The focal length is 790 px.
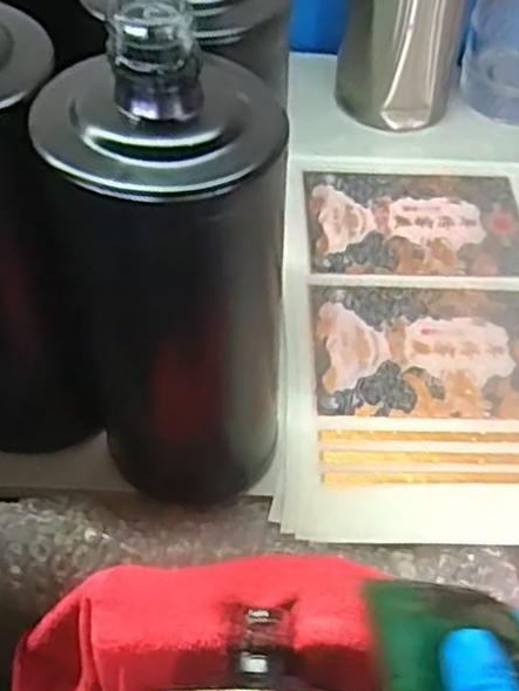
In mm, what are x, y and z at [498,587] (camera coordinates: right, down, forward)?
(109, 109, 338)

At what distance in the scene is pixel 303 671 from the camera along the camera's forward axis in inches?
11.66

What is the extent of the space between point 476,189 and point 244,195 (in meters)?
0.309

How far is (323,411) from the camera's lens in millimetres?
403

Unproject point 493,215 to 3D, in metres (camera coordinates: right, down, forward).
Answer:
(0.151, -0.081, 0.520)

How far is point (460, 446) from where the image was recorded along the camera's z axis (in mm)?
386

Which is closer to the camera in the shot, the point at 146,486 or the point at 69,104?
the point at 69,104

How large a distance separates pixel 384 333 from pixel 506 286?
0.086 meters

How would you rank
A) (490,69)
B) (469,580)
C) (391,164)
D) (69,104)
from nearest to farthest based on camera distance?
(69,104) → (469,580) → (391,164) → (490,69)

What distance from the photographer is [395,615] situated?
262mm

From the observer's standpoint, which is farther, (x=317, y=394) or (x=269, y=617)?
(x=317, y=394)

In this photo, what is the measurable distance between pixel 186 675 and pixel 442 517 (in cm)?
13.9

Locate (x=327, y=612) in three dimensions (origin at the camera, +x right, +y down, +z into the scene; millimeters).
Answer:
(27, 107, 300)

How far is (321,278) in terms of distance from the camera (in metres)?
0.475

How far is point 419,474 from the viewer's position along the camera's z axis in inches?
14.66

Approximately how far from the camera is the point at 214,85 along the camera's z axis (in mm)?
272

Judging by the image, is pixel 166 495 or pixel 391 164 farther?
pixel 391 164

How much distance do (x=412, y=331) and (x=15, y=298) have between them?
21.2cm

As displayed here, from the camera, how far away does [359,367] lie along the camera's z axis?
42.5 cm

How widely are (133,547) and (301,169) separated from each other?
301 mm

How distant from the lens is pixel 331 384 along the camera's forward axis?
41.5 cm

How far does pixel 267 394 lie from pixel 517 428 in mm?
139

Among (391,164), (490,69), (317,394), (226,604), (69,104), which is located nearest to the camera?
(69,104)
